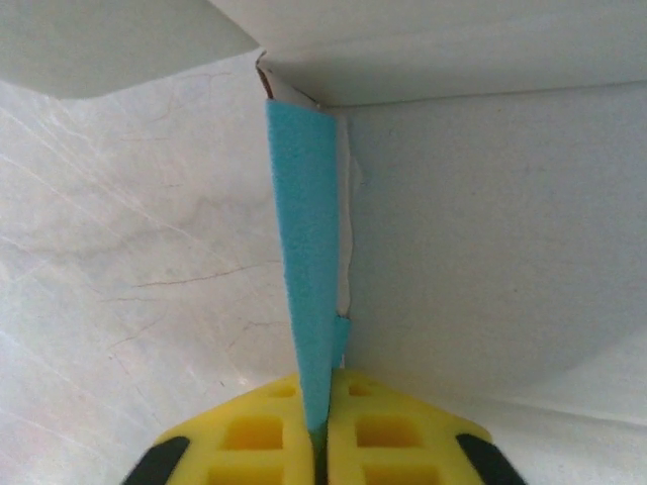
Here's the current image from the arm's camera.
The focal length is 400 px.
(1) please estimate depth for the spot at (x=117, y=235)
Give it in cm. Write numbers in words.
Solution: ten centimetres
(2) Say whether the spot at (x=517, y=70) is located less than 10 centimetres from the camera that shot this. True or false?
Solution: true
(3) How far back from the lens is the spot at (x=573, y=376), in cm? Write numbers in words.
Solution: nine centimetres
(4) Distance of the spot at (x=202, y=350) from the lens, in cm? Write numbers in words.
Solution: ten centimetres
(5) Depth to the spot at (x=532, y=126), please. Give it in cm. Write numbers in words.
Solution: eight centimetres
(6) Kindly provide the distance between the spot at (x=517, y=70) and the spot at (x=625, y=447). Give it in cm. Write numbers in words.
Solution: nine centimetres
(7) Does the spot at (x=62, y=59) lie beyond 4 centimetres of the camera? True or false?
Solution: true
